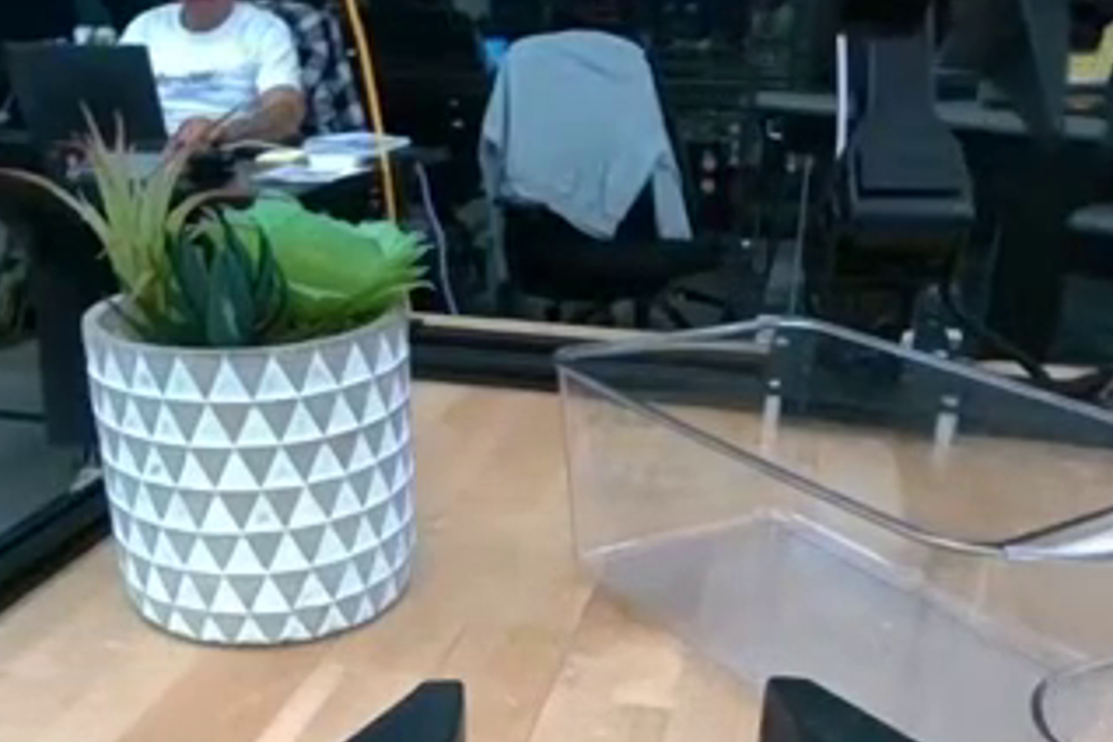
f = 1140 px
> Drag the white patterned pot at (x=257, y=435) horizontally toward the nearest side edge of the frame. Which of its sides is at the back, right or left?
right
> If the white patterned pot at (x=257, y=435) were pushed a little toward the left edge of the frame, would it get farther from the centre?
yes
